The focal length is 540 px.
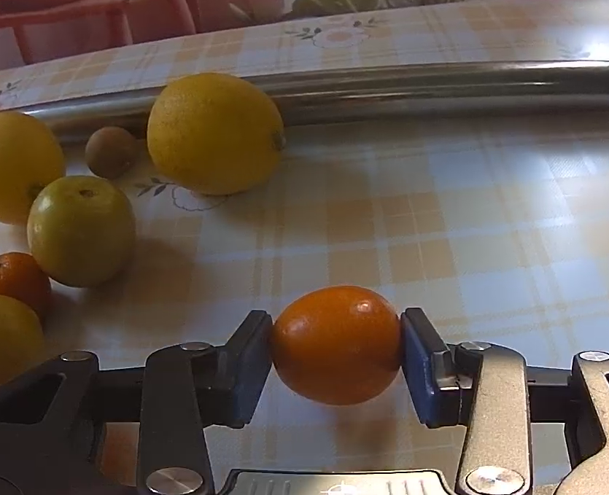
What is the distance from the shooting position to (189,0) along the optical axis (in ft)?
2.17

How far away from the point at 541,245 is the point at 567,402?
0.13 meters

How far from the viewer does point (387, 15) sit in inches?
15.01

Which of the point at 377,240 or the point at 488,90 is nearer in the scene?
the point at 377,240

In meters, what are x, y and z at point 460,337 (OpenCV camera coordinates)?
(0.055, 0.033, 0.188)

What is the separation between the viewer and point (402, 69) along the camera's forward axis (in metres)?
0.26

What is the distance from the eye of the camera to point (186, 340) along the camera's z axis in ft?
0.68

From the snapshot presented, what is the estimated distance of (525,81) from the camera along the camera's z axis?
252 mm

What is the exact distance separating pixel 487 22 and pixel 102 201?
0.956ft

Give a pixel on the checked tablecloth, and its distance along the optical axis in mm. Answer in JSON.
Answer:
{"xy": [580, 232], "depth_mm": 210}

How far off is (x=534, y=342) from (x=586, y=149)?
0.386ft

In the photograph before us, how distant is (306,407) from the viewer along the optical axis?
0.18 m

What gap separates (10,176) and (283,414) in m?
0.17

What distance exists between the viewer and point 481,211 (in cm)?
22.8

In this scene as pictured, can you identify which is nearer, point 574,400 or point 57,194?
point 574,400

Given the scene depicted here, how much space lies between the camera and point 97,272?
21.3cm

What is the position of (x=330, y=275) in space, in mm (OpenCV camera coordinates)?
(10, 11, 217)

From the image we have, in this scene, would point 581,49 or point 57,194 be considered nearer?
point 57,194
